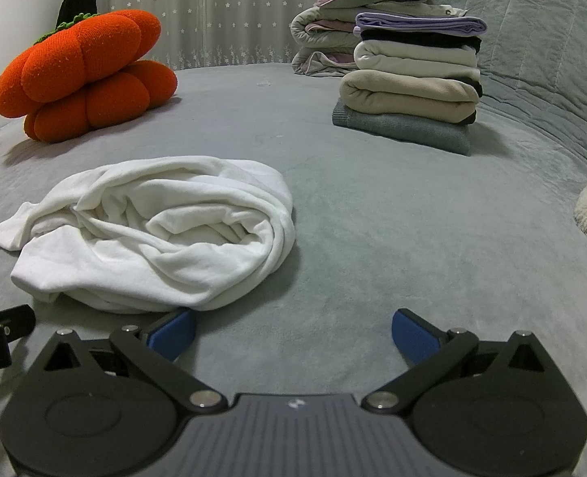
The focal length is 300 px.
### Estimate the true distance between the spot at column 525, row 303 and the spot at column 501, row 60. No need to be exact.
Going straight from the spot at column 525, row 303 to the spot at column 501, row 60 covers 84 centimeters.

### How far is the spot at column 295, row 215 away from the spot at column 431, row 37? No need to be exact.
The spot at column 431, row 37 lies at a distance from the spot at column 295, row 215 of about 33 centimeters.

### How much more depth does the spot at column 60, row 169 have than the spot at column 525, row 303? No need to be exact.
Along the optical axis, the spot at column 60, row 169 is offset behind the spot at column 525, row 303 by 17 centimeters.

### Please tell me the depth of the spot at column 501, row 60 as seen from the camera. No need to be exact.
The spot at column 501, row 60 sits 60 centimeters from the camera.

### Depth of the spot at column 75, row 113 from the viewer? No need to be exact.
In camera coordinates, the spot at column 75, row 113 has a depth of 41 centimeters.

